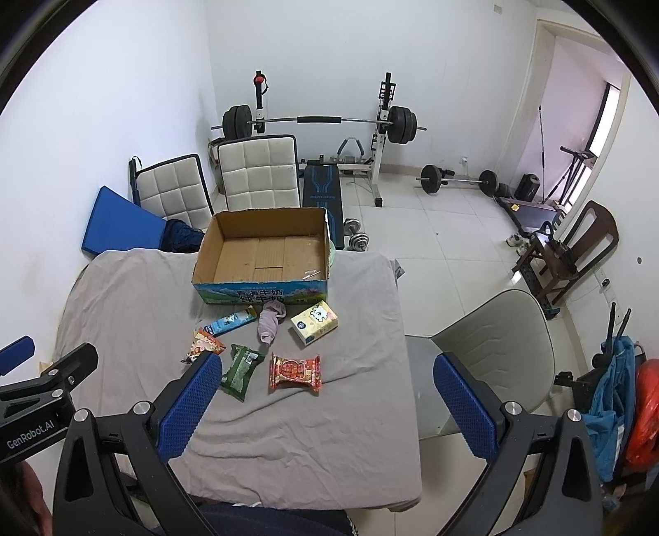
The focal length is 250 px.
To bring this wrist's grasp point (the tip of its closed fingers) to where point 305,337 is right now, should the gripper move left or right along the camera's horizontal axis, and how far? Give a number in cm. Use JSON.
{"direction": "left", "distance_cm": 5.0}

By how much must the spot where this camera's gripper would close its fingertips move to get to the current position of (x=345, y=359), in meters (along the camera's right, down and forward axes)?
(0.040, 0.144, 0.427)

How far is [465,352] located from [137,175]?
1.620m

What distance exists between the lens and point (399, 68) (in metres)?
1.489

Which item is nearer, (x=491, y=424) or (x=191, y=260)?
(x=491, y=424)

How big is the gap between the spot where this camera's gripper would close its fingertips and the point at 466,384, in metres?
0.071

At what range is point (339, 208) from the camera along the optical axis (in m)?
1.744

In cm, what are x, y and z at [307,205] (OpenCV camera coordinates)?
(-14.2, -52.4, 174.5)

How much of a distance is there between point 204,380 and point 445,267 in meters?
1.811

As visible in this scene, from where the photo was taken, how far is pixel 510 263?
173.6 cm

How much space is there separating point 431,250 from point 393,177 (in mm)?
1007

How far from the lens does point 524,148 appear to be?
189.7cm

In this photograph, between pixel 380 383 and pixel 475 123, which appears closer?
pixel 380 383

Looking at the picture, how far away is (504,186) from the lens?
2.185m

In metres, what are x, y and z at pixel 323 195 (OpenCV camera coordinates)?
(-0.029, -0.625, 1.804)

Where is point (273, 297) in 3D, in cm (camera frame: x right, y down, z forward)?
(-12.9, 4.3, 60.1)

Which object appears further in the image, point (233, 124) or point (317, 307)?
point (233, 124)

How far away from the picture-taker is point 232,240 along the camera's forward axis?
0.752m

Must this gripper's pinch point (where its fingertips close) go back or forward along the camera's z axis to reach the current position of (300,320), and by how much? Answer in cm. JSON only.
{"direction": "forward", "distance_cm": 44.1}

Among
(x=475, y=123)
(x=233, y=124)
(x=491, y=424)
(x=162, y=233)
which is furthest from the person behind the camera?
(x=475, y=123)

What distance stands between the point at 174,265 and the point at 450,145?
256.2 centimetres

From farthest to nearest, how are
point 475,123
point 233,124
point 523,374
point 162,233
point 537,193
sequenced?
1. point 537,193
2. point 475,123
3. point 233,124
4. point 162,233
5. point 523,374

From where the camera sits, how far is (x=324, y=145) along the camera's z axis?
2073 millimetres

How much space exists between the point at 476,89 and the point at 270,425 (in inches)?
108.72

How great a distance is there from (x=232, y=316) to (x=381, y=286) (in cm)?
40.1

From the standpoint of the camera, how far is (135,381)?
0.473m

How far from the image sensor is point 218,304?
627 mm
